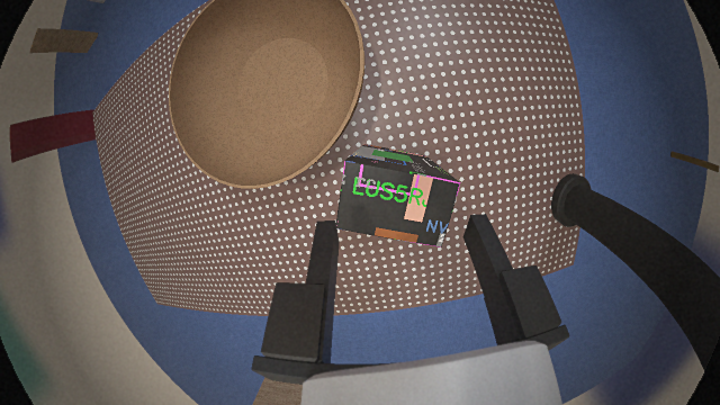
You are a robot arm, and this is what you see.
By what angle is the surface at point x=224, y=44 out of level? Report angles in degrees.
approximately 52 degrees
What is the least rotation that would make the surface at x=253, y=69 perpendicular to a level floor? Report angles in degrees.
approximately 90 degrees
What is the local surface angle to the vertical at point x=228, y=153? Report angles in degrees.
approximately 30 degrees
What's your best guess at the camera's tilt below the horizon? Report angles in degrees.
approximately 71 degrees
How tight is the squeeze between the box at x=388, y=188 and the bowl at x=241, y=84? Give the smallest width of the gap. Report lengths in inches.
approximately 0.9 inches
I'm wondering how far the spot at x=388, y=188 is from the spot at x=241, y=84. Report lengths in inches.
approximately 11.5 inches
